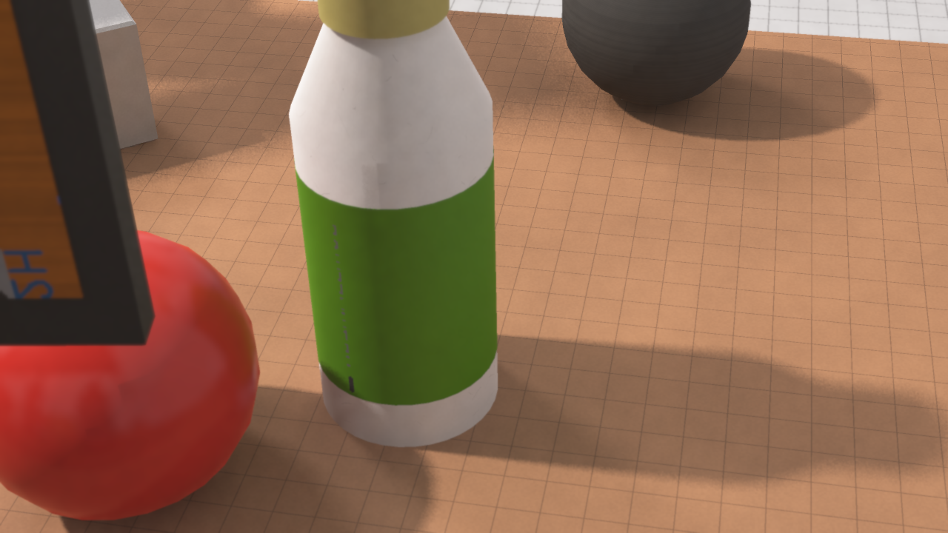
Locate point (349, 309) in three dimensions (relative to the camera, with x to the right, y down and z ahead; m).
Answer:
(-0.031, 0.011, 0.342)

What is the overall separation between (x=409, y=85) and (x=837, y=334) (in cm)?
16.1

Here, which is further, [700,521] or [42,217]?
[700,521]

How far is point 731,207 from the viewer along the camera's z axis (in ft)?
1.482

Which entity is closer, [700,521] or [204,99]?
[700,521]

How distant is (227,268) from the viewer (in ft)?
1.417

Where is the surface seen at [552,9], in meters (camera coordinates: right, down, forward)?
(0.126, -0.410, 2.200)

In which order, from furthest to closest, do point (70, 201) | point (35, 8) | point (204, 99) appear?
1. point (204, 99)
2. point (70, 201)
3. point (35, 8)

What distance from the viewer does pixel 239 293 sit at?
42.1 centimetres

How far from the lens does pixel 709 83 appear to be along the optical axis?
484 mm

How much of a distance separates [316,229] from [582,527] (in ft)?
0.323

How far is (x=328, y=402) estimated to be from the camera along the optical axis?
1.228 feet

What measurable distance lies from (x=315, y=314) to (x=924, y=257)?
19.4cm

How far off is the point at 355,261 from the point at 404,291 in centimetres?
1.4

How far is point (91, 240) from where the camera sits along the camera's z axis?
23.0 cm

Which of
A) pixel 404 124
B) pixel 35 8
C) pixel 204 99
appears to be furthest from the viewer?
pixel 204 99

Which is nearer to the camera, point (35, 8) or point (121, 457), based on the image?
point (35, 8)

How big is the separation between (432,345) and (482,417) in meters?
0.037

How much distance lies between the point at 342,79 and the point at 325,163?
0.066ft

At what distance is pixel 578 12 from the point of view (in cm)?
47.6

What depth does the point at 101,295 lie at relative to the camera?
23.7 centimetres

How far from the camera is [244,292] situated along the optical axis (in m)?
0.422

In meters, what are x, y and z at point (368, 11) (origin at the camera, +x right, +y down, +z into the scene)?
(-0.023, -0.056, 0.301)
